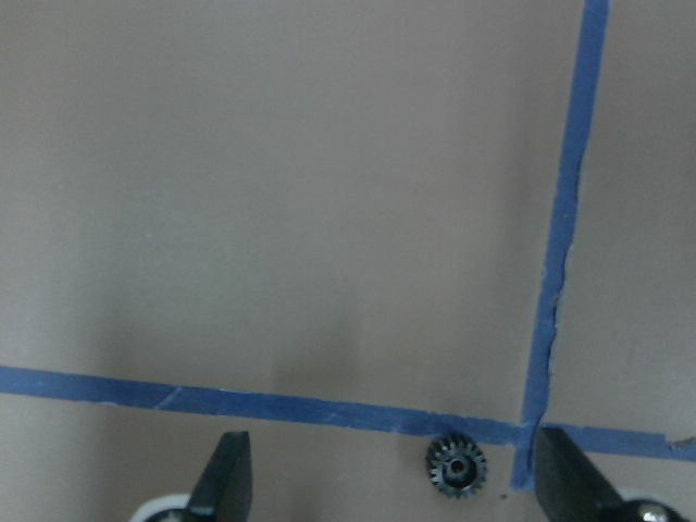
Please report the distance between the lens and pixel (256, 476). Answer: It's about 7.6 inches away.
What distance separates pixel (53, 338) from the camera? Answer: 7.4 inches.
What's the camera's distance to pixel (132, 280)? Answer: 7.5 inches, roughly.
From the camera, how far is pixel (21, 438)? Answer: Pixel (21, 438) sits about 7.5 inches away.
